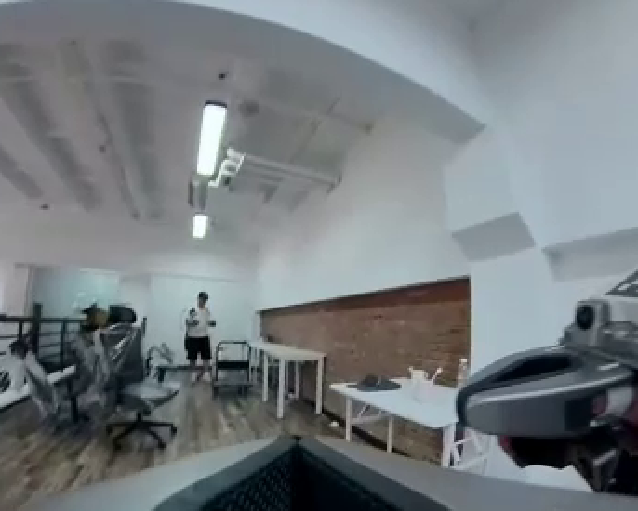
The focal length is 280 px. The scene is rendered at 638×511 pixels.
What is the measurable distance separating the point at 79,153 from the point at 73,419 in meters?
3.848

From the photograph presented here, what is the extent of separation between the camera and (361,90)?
48.80 inches

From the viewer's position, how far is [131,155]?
3.560m

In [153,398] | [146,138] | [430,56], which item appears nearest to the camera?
[430,56]

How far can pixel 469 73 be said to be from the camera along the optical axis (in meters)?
1.457

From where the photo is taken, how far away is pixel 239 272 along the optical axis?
18.309 feet

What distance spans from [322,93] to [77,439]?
3.903 meters

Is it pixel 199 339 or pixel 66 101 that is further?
pixel 199 339

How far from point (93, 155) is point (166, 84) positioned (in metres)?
2.440

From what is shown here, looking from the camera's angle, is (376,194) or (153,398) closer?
(153,398)

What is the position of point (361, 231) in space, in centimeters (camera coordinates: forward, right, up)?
(274.8, 41.4, 23.9)

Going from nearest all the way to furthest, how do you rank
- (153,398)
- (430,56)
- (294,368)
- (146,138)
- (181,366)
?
(430,56) → (153,398) → (146,138) → (294,368) → (181,366)

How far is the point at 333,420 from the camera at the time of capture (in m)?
2.919

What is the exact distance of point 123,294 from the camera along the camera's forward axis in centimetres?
478.1

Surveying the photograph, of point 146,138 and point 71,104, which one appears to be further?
point 146,138

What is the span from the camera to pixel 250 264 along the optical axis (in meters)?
5.712

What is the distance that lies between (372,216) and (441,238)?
87.5cm

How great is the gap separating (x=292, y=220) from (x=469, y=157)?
337.5 cm

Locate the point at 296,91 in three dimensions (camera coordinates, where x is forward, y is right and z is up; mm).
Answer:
(2633, -193, 1618)

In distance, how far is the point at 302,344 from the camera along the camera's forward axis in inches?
157.36

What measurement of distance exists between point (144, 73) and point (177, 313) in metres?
4.150

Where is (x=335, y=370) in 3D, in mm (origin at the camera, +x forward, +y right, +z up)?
(3059, 211, -1322)

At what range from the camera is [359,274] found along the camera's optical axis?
268.2 cm
